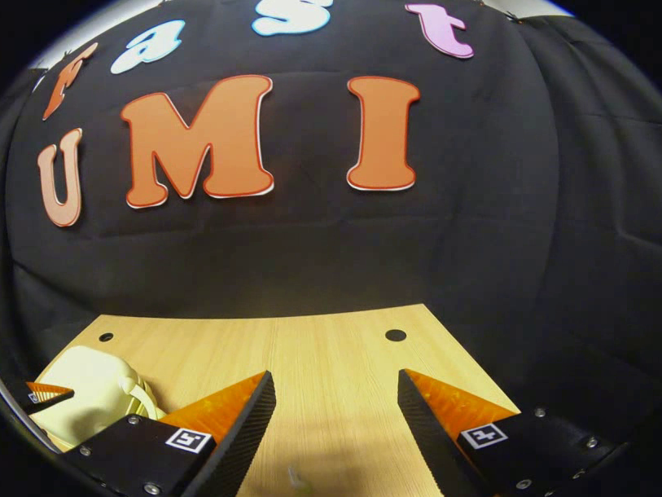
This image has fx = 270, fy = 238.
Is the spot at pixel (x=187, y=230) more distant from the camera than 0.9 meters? nope
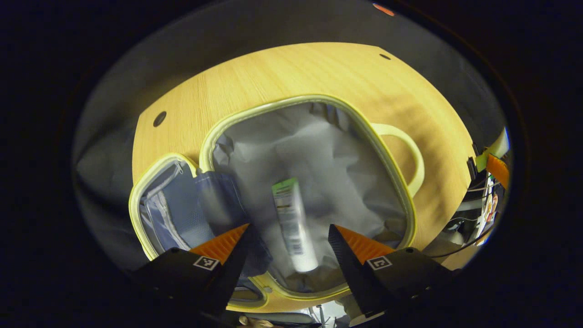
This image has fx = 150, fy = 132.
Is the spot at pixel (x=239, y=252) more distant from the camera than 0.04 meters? yep
